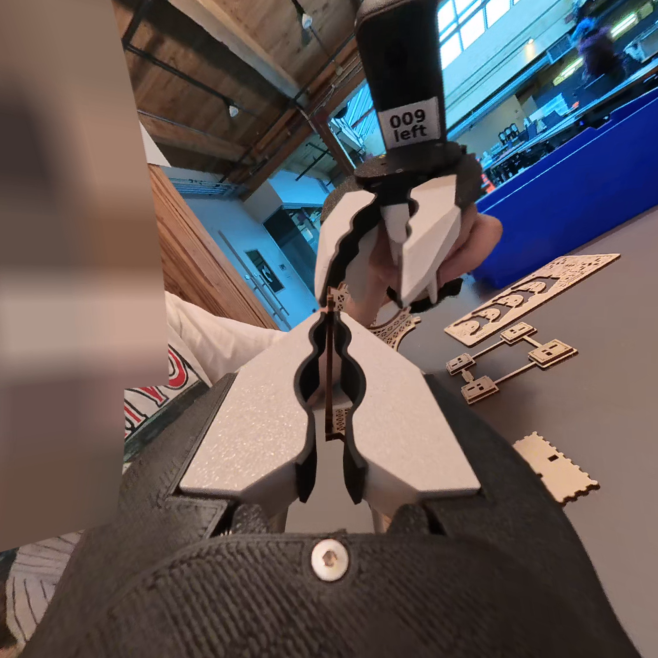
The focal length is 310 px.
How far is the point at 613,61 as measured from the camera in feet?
10.90

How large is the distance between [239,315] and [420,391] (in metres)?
0.94

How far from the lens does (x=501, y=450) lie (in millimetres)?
70

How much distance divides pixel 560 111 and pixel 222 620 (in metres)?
6.91

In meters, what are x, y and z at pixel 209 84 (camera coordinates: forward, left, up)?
(3.761, 1.398, 2.798)

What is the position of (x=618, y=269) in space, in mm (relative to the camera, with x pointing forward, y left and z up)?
(291, -266, 53)

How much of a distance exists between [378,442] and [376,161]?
22.2 cm

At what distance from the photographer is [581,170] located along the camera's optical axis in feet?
1.18

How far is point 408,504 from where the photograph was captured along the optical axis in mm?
59

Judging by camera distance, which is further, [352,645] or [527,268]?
[527,268]

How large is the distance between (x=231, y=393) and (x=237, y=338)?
0.37 m

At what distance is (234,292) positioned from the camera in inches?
39.73

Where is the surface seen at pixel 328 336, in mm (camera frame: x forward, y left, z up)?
(136, 1, -4)

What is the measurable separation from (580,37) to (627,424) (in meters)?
5.96

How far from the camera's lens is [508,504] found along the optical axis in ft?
0.20

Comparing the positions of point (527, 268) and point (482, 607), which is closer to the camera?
point (482, 607)

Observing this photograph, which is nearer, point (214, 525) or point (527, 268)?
point (214, 525)

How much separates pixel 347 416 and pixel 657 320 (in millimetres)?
246

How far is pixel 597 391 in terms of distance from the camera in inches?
7.28

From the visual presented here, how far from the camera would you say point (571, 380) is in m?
0.20

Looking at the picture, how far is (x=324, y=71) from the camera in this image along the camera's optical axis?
15.386ft
